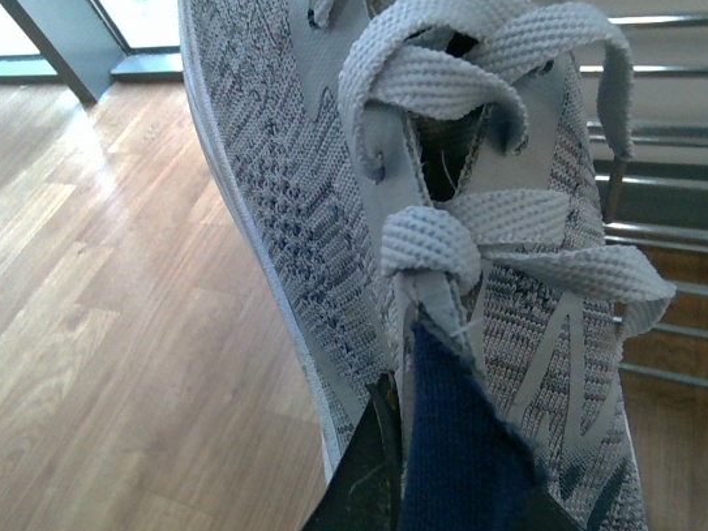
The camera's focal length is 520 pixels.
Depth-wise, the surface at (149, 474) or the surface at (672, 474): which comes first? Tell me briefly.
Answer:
The surface at (672, 474) is in front.
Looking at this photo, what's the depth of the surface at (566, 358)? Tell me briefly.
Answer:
The camera is 91 millimetres from the surface at (566, 358).
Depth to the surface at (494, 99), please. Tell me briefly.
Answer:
Maybe 79 millimetres.
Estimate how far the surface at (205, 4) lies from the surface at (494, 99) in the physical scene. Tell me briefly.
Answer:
77 millimetres
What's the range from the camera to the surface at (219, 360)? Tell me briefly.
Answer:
It's roughly 723 millimetres from the lens.
